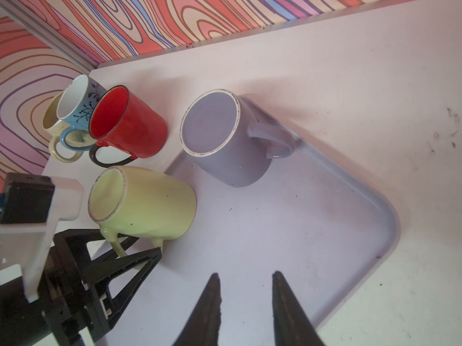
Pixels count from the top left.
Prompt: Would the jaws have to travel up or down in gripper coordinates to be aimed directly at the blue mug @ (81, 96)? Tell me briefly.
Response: It's up.

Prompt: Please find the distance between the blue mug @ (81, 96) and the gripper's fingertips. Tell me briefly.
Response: Something like 40.0cm.

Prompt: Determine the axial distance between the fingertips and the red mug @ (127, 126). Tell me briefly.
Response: It's 22.6cm.

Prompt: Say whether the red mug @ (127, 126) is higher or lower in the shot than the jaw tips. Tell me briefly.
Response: In the shot, the red mug @ (127, 126) appears higher than the jaw tips.

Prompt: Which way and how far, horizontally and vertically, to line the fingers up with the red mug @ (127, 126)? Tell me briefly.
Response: The offset is 16.7cm left and 1.5cm up.

